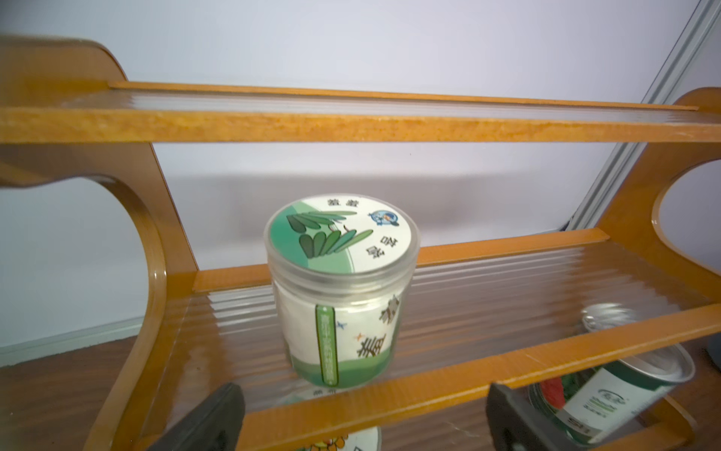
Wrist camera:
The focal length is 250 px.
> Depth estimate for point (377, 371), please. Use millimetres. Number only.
151
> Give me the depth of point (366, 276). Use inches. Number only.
4.3
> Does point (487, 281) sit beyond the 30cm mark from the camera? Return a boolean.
False
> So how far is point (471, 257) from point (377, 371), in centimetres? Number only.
16.6
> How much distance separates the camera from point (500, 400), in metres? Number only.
0.080
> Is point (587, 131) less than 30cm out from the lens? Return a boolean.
True
